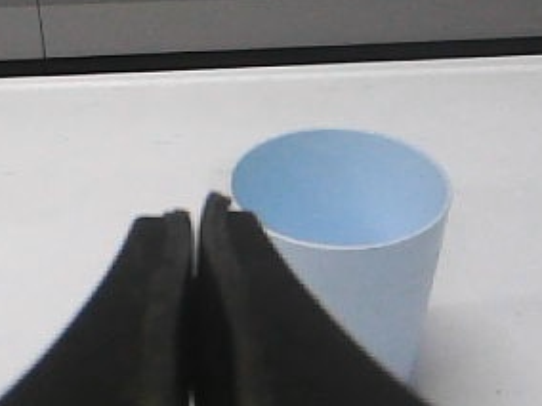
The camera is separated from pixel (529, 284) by 41.2 cm.
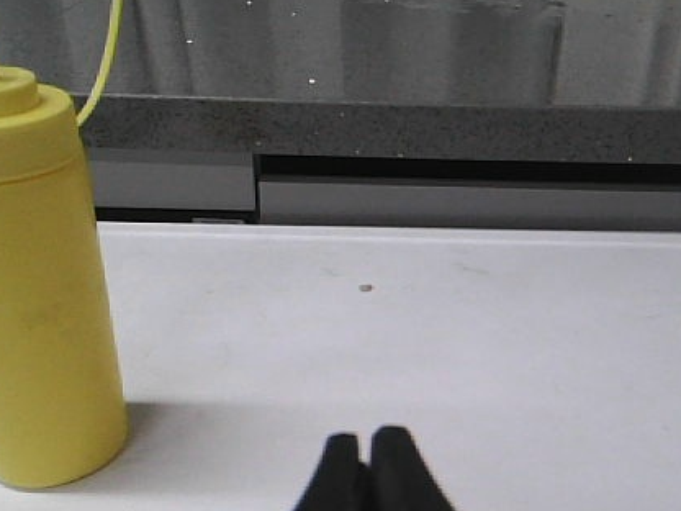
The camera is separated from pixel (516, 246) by 56.5 cm.
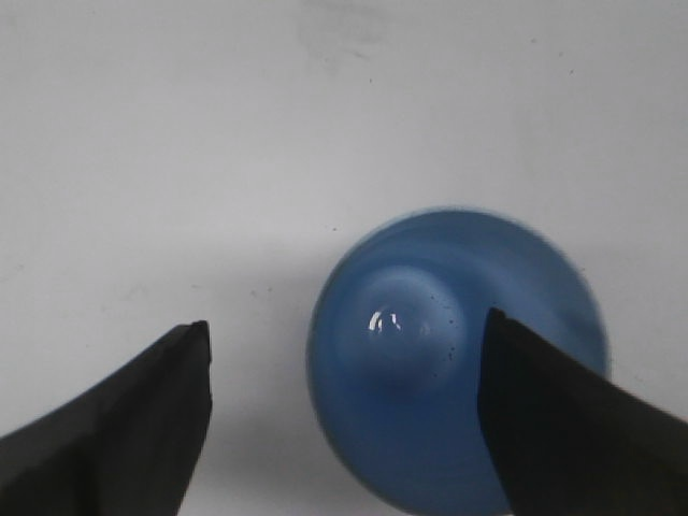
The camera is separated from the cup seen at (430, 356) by 20.7 cm.
